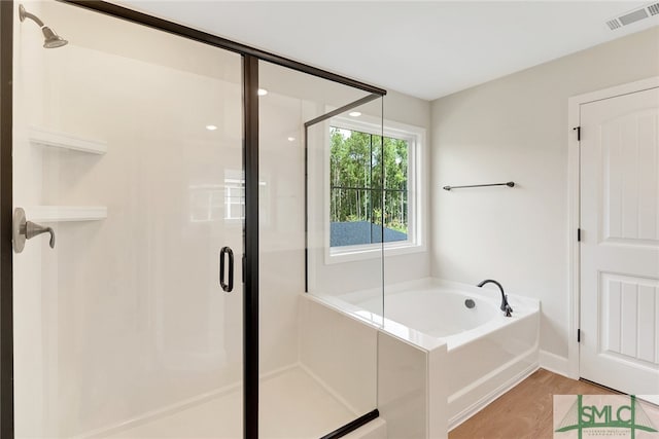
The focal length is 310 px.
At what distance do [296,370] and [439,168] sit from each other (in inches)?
90.5

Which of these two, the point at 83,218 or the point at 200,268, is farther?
the point at 200,268

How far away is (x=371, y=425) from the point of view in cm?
164

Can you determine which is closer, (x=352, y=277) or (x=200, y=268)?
(x=200, y=268)

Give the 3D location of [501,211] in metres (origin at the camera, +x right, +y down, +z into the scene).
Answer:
(1.48, -0.07, 2.62)

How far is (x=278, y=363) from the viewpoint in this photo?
85.2 inches

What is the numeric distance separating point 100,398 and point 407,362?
1646 millimetres

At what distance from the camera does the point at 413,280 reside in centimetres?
308

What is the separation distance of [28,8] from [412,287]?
3097mm

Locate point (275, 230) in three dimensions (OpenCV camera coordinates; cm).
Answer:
(-39, 8, 221)

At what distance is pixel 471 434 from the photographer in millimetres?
1719

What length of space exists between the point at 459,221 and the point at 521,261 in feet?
2.07

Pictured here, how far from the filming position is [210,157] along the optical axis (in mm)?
1943

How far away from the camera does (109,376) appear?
167 cm

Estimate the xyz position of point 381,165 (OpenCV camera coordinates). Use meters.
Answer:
(0.45, -0.48, 2.67)

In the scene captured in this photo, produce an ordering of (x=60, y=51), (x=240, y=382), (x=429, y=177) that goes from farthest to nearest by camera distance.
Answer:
(x=429, y=177) > (x=240, y=382) > (x=60, y=51)

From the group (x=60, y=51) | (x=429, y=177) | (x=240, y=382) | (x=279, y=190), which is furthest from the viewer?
(x=429, y=177)

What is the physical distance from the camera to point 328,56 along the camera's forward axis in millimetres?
2262

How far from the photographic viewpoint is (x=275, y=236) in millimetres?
2215

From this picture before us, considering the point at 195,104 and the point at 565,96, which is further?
the point at 565,96

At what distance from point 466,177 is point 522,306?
1.20 metres

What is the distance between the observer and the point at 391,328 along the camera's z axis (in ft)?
5.53

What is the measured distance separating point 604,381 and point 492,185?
1581 millimetres
